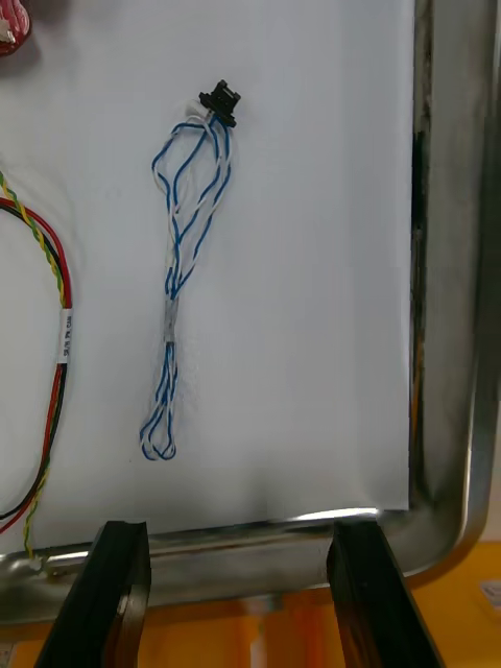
Q1. What distance is there between the tray @ [459, 313] and the spot at pixel [415, 339]?
A: 0.026 meters
B: 0.054 meters
A1. A

Q2. Answer this for the image: the spot at pixel [28, 494] closer to the camera than the tray @ [459, 313]?
A: Yes
B: No
A2. B

Q3. How far does the spot at pixel [164, 103] lie from the point of view of this shot?
A: 0.084 meters
B: 0.253 meters
C: 0.048 meters
D: 0.146 meters
A3. D

Q4. i need the depth for the spot at pixel [177, 47]
A: 0.140 meters
B: 0.301 meters
A4. A

Q5. Distance of the spot at pixel [355, 364] from the lens?
A: 0.318 meters
B: 0.181 meters
C: 0.560 meters
A5. B

